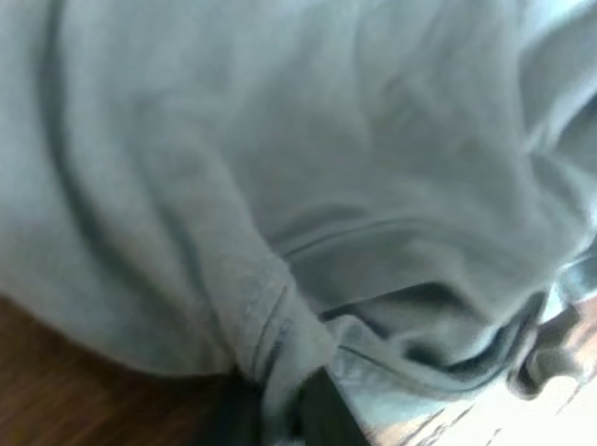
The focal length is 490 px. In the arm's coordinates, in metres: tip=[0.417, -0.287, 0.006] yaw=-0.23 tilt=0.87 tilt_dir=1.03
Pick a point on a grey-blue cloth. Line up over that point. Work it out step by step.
Grey-blue cloth: pixel (279, 149)
Going straight down, the gripper lands at: (278, 379)
Error right in the picture ≈ 0.002 m
Error up in the picture ≈ 0.055 m
Picture right, in the arm's axes = (cos(yaw), sin(yaw)) = (cos(-0.23), sin(-0.23)) = (0.974, -0.228)
Picture up, in the arm's axes = (-sin(yaw), cos(yaw)) = (0.228, 0.974)
Move = error right × picture right + error up × picture up = 0.002 × (0.974, -0.228) + 0.055 × (0.228, 0.974) = (0.014, 0.053) m
New position = tip + move = (0.417, -0.287) + (0.014, 0.053) = (0.431, -0.234) m
Length of the move = √(0.014² + 0.053²) = 0.055 m
Lined up to begin with (within 0.02 m)? 0.055 ≥ 0.02, so no
